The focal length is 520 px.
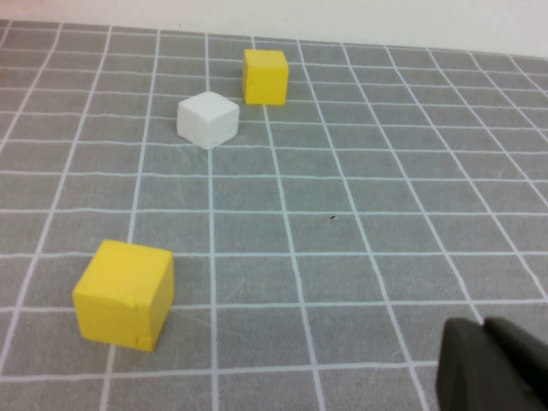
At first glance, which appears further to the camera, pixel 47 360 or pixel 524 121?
pixel 524 121

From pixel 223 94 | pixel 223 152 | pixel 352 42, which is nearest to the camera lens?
pixel 223 152

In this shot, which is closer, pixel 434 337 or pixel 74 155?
pixel 434 337

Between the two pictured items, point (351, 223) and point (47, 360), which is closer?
point (47, 360)

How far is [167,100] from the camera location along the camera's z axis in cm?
42.6

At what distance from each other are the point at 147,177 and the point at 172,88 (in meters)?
0.13

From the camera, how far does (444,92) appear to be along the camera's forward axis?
1.617 feet

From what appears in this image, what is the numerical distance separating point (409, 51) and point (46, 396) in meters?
0.49

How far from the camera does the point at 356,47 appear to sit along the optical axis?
1.815 feet

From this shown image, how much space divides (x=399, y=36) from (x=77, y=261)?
0.43 m

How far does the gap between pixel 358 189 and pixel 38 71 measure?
0.940 feet

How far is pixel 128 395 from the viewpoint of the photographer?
0.23 m

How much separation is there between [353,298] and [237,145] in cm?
16.0

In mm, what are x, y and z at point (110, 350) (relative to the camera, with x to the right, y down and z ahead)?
(-75, 62, 243)

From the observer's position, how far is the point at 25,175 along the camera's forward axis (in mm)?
333

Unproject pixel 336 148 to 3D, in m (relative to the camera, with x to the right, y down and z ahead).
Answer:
(0.050, -0.053, 0.398)

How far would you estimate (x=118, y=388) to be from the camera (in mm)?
229

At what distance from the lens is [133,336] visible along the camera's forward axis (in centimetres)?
23.8

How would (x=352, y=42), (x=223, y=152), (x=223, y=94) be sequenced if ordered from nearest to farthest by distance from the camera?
(x=223, y=152) < (x=223, y=94) < (x=352, y=42)

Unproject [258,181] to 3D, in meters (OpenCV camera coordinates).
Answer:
(-0.010, -0.024, 0.355)

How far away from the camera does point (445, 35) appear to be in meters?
0.57

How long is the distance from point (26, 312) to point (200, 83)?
0.871 ft

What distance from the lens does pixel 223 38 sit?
53.5 cm
